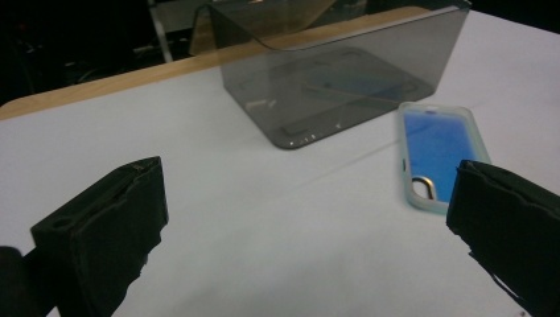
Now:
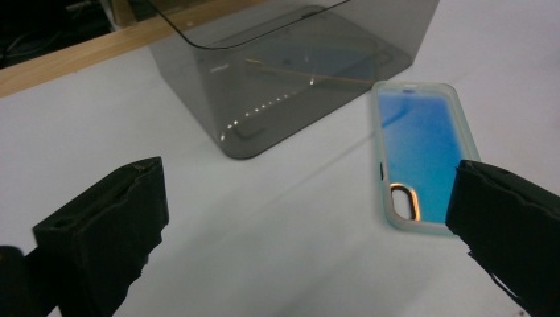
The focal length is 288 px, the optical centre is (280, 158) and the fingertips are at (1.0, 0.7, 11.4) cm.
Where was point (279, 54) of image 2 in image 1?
[322, 79]
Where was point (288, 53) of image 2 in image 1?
[329, 79]
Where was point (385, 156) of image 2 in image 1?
[408, 156]
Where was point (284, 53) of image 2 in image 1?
[326, 78]
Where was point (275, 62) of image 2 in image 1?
[318, 84]
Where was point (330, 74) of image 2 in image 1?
[364, 94]
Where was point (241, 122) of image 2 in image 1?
[288, 123]
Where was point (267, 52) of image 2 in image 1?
[312, 76]
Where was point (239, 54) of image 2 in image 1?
[293, 74]
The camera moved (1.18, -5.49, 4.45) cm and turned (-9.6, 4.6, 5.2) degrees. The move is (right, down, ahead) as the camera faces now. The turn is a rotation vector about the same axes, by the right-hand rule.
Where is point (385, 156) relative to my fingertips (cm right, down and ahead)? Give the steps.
Same point in image 1: (408, 156)
Lens distortion: small
Without the rotation = (408, 156) rotated by (9.6, -4.6, -5.2) degrees = (380, 98)
Parallax in y = 98 - 156 = -58 px
Pixels from centre = 98 - 158 = -60 px
Depth = (focal length * move down - pixels from centre * move ahead) / parallax = (288 * (-5.49) - (-60) * 4.45) / (-58) = (-1581.12 - (-267)) / (-58) = -1314.12 / (-58) = 22.7 cm
Right of the camera = (x - centre x) * depth / focal length = (385 - 280) * 22.7 / 288 = 8.3 cm
Down from the camera = (y - centre y) * depth / focal length = (156 - 158) * 22.7 / 288 = -0.2 cm
Offset = (right, down, depth) - fingertips = (8.3, -0.2, 22.7) - (1.0, 0.7, 11.4) = (7.3, -0.9, 11.3) cm
Would the fingertips close on that exact spot? no
